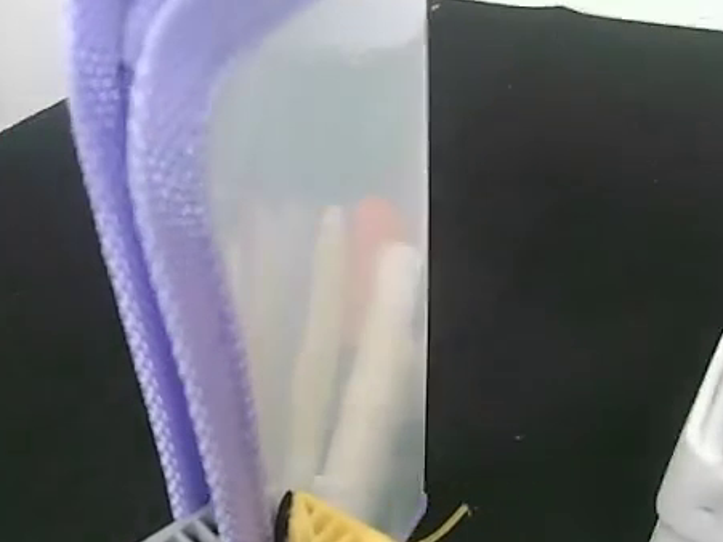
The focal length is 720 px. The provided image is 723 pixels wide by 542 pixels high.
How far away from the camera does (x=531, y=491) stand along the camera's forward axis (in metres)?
0.261

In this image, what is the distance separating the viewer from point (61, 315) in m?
0.376

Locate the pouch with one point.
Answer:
(331,157)

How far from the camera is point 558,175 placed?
1.276 feet

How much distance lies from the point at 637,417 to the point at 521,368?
0.153 feet

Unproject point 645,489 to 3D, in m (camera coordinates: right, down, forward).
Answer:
(0.098, 0.076, 0.256)

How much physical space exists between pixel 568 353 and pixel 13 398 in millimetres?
257

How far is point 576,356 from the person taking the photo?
0.301m

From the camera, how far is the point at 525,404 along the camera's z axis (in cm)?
28.8

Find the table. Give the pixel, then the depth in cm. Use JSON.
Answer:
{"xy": [571, 238], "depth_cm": 35.2}

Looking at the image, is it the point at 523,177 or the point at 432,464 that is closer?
the point at 432,464

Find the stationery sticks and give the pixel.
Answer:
[355,334]

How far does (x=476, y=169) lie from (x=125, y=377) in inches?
8.48

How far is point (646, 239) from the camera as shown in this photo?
344mm

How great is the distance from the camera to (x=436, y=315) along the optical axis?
33.0cm

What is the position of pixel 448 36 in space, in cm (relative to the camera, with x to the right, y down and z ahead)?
(6.0, -16.5, 52.7)

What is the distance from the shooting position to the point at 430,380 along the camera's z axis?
30.4cm

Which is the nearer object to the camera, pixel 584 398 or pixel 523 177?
pixel 584 398

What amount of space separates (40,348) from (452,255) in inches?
8.39
